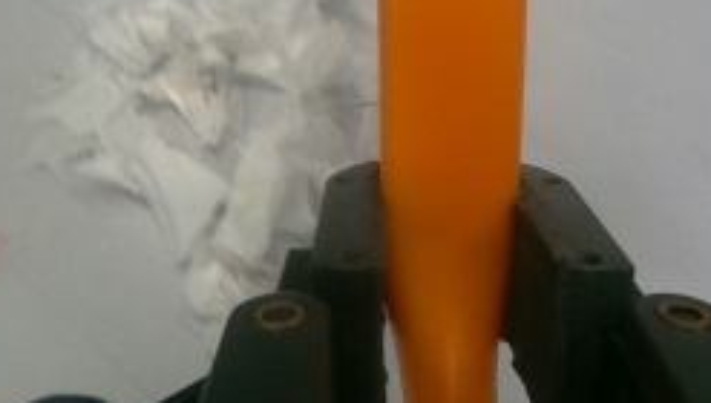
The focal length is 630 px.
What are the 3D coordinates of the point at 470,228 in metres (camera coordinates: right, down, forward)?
(0.017, 0.004, 0.091)

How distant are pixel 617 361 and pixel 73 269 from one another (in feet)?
0.72

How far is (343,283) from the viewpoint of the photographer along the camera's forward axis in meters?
0.08

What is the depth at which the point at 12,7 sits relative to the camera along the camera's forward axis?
295mm

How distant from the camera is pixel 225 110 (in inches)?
9.67

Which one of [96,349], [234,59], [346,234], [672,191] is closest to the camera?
[346,234]

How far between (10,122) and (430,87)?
0.800 ft

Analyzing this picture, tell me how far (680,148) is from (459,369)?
158mm

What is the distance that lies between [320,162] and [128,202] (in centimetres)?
7.8

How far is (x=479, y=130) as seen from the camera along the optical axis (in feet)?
0.29

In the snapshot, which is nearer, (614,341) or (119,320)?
(614,341)

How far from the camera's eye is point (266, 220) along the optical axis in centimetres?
22.9

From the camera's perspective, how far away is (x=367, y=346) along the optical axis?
7.9 centimetres

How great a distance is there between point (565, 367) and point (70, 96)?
25.2 centimetres

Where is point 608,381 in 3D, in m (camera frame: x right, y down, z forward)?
(0.031, 0.022, 0.076)

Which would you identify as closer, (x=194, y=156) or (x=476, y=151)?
(x=476, y=151)

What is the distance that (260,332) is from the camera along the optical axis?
0.07 metres

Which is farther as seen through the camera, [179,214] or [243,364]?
[179,214]

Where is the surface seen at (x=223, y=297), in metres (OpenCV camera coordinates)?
(-0.044, 0.032, 0.212)

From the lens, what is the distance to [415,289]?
9.4 cm

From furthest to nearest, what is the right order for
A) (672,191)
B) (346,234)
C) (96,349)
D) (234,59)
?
(234,59) → (96,349) → (672,191) → (346,234)

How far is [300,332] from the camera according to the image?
2.75 inches

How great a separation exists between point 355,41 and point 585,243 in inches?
7.34
